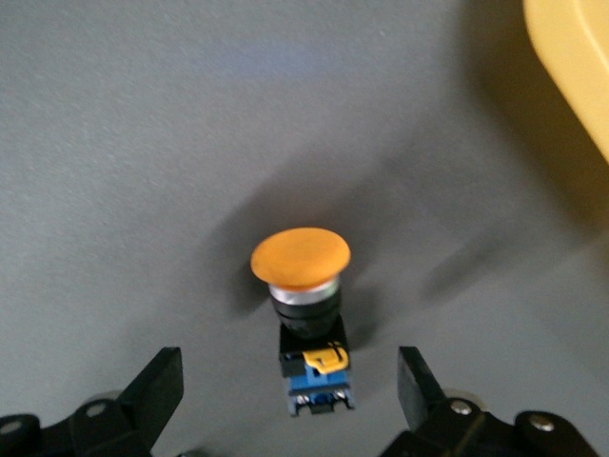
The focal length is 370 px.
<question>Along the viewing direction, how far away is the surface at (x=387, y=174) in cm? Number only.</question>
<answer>15.3</answer>
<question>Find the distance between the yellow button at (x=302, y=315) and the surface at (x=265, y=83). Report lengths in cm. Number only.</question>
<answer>8.8</answer>
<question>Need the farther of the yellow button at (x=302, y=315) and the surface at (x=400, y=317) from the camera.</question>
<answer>surface at (x=400, y=317)</answer>
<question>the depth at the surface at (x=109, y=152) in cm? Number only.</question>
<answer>14.2</answer>
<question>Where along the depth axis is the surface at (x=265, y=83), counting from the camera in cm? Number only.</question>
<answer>13.5</answer>
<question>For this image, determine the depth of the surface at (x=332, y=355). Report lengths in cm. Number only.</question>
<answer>14.5</answer>
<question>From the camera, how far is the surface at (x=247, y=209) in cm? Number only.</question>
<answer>15.5</answer>
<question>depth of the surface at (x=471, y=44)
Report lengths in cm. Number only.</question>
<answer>13.3</answer>
